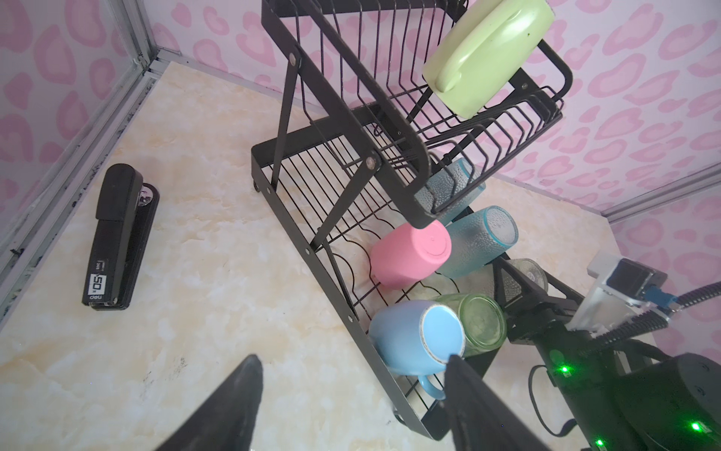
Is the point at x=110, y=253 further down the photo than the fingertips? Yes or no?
No.

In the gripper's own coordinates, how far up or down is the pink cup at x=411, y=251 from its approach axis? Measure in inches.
The up/down move of the end effector in its own frame that lines it up with the pink cup at x=411, y=251 is 2.9 in down.

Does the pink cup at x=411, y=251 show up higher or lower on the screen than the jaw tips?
In the frame, the pink cup at x=411, y=251 appears higher than the jaw tips.

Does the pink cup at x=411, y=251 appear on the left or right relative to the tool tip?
Hmm, right.

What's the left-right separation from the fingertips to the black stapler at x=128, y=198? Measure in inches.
Around 9.6 in left.

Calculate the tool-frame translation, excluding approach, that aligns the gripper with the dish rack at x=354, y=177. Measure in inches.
Move the gripper 0.2 in right and 1.3 in up.

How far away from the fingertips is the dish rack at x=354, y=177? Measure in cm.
12.8 cm from the fingertips.

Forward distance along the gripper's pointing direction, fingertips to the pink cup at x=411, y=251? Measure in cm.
Looks like 19.6 cm.

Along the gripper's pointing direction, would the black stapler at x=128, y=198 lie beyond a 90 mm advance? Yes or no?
Yes.

